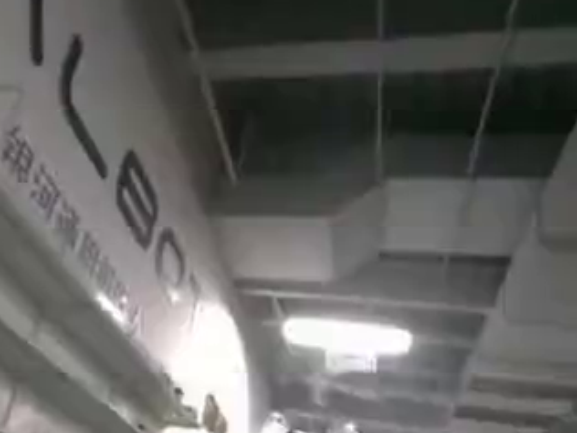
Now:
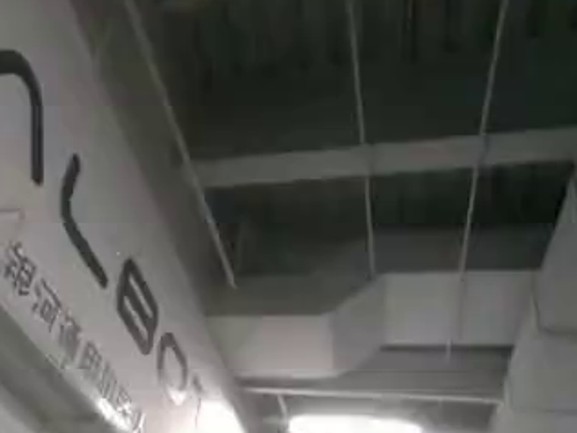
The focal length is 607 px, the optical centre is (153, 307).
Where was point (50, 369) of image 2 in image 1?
[48, 258]
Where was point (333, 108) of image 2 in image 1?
out of view
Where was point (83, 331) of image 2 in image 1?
[81, 222]
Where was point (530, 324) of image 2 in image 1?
[530, 235]
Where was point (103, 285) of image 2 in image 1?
[102, 176]
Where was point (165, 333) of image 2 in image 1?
[164, 228]
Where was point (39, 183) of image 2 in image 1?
[38, 64]
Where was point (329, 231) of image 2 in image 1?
[337, 131]
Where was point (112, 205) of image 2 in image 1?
[114, 92]
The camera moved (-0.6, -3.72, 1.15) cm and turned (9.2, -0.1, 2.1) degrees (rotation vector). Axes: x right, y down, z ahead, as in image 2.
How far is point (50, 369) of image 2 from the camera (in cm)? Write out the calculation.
Same point in image 1: (48, 258)
Lens distortion: small
Corrected for the turn = (48, 258) rotated by (-9.2, 0.1, -2.1) degrees = (49, 360)
Shift in y = 360 - 369 = -9 px, too small to triangulate
Depth ≈ 209.9 cm
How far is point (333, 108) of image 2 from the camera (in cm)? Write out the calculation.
Same point in image 1: out of view, so can't triangulate
Depth ≈ 389.4 cm
